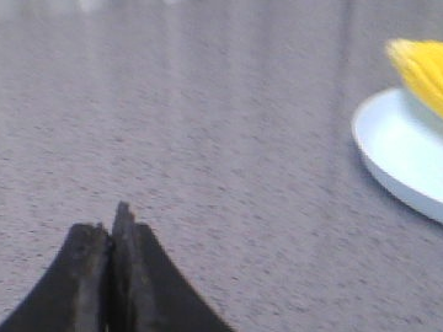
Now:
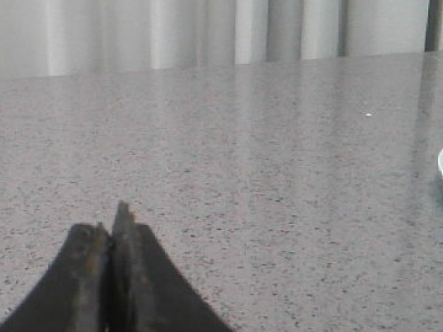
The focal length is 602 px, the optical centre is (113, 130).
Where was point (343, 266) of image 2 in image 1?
[266, 243]
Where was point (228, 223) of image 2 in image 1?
[158, 199]
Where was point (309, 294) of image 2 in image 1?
[234, 277]
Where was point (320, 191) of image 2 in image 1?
[246, 157]
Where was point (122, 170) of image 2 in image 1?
[55, 141]
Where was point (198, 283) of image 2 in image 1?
hidden
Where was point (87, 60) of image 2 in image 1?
[15, 4]
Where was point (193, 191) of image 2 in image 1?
[126, 163]
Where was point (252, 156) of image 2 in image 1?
[183, 119]
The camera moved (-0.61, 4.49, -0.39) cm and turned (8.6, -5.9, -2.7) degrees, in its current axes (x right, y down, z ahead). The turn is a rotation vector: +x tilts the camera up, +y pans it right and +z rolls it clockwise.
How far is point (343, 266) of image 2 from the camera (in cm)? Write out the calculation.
Same point in image 1: (266, 243)
Lens distortion: small
Corrected for the turn = (266, 243) rotated by (-8.6, 5.9, 2.7) degrees = (334, 355)
Parallax in y = 355 − 266 = 89 px
Pixels from centre = 355 − 130 = 225 px
Depth = (focal length × move down − pixels from centre × move ahead) / parallax = (602 × 4.49 − 225 × (-0.39)) / 89 = (2702.98 − (-87.75)) / 89 = 2790.73 / 89 = 31.4 cm
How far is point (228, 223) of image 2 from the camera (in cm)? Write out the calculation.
Same point in image 1: (158, 199)
Lens distortion: small
Corrected for the turn = (158, 199) rotated by (-8.6, 5.9, 2.7) degrees = (218, 298)
Parallax in y = 298 − 223 = 75 px
Pixels from centre = 298 − 130 = 168 px
Depth = (focal length × move down − pixels from centre × move ahead) / parallax = (602 × 4.49 − 168 × (-0.39)) / 75 = (2702.98 − (-65.52)) / 75 = 2768.5 / 75 = 36.9 cm
